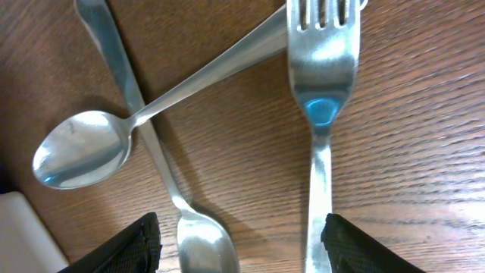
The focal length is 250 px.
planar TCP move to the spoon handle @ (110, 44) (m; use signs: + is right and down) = [-0.07, -0.06]
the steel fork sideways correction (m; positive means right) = 0.03
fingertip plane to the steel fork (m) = 0.02
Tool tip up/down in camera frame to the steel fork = up
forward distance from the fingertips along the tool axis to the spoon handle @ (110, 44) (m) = 0.06
